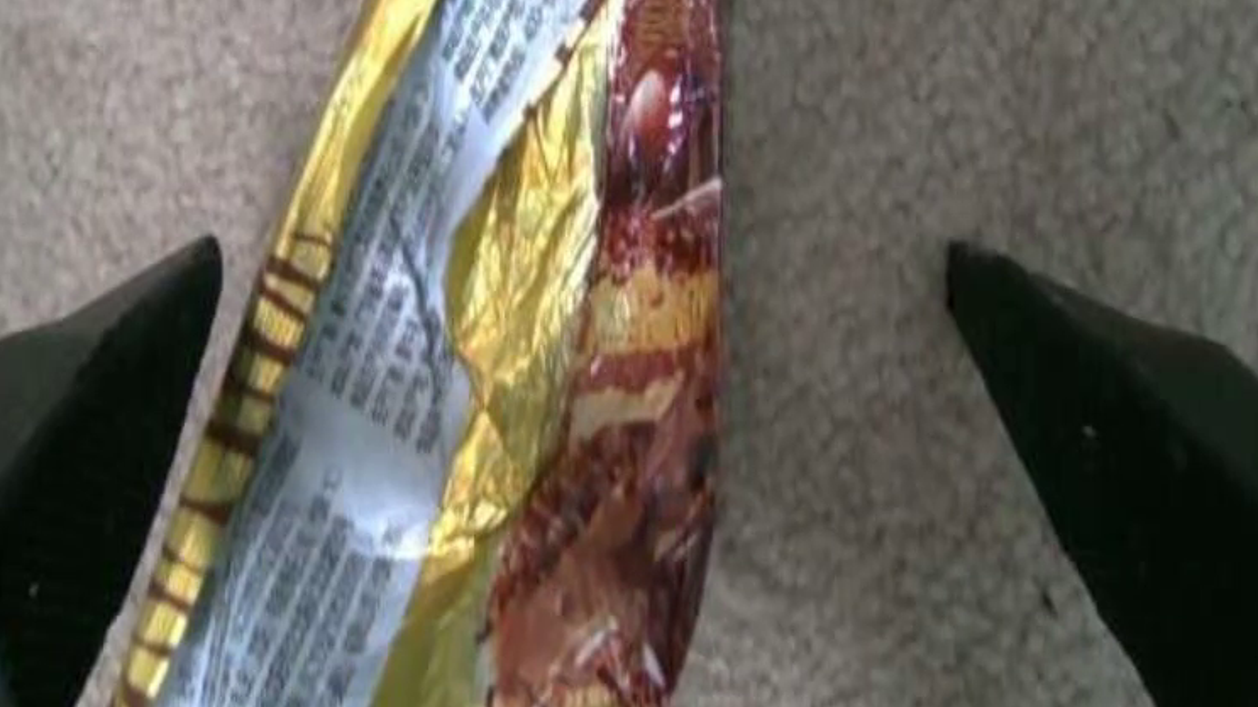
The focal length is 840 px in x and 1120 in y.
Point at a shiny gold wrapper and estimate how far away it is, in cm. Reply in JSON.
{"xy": [491, 322], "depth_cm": 11.7}
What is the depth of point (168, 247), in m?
0.150
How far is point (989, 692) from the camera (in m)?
0.124
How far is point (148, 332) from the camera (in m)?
0.102
